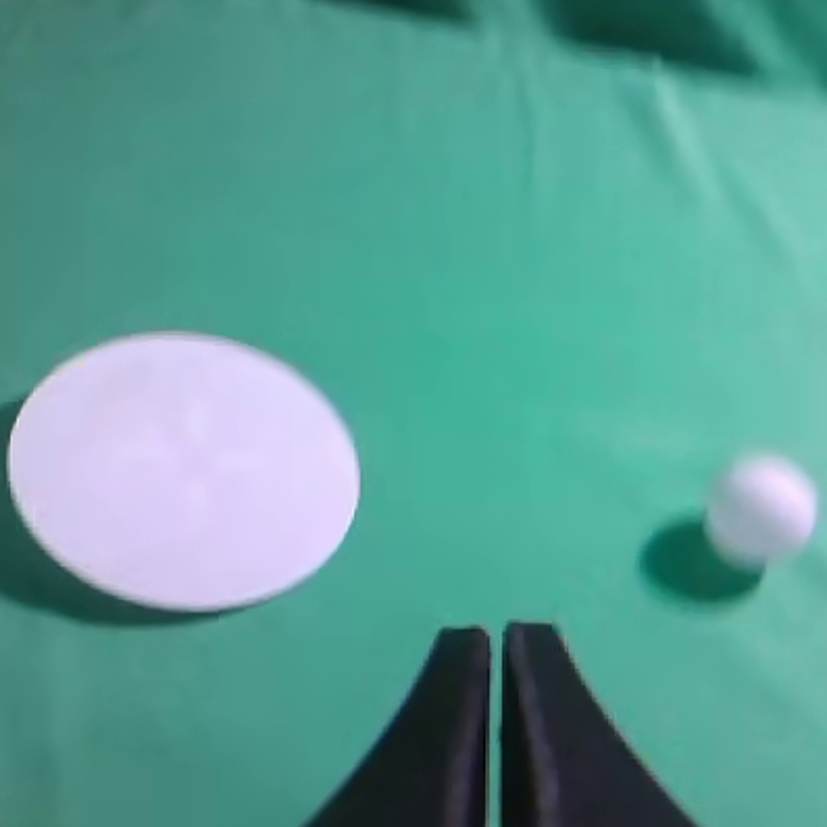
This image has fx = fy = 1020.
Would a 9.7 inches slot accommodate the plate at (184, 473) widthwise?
Yes
